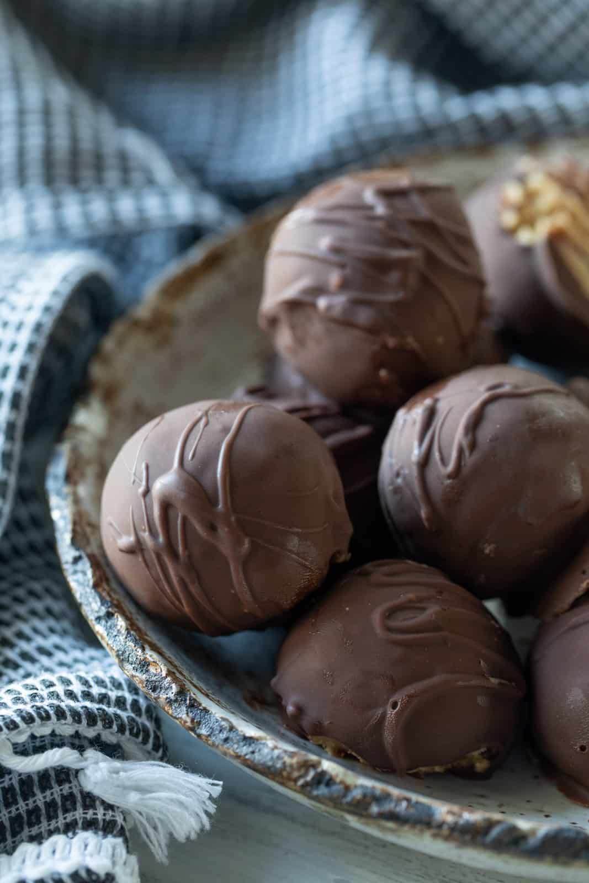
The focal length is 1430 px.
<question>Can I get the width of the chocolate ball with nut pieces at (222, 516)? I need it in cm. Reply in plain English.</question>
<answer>The estimated width of the chocolate ball with nut pieces at (222, 516) is 3.5 cm.</answer>
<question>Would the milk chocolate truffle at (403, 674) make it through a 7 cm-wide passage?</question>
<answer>Yep.</answer>
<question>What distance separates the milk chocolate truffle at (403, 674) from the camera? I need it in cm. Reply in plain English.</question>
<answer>From the lens, the milk chocolate truffle at (403, 674) is about 19.4 cm away.</answer>
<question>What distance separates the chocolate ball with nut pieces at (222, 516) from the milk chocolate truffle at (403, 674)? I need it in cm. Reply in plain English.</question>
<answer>A string stretched from the chocolate ball with nut pieces at (222, 516) to the milk chocolate truffle at (403, 674) would measure 3.3 cm.</answer>
